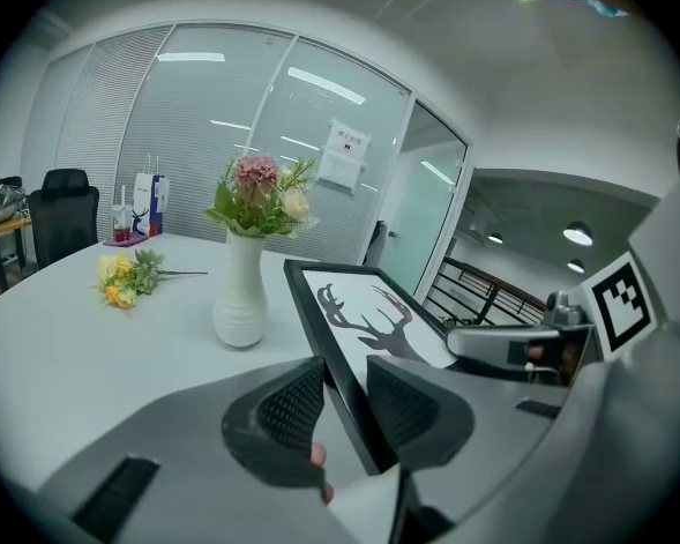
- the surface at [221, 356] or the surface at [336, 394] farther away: The surface at [221, 356]
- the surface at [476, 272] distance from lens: 1.57 m
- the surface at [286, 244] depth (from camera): 1.37 m
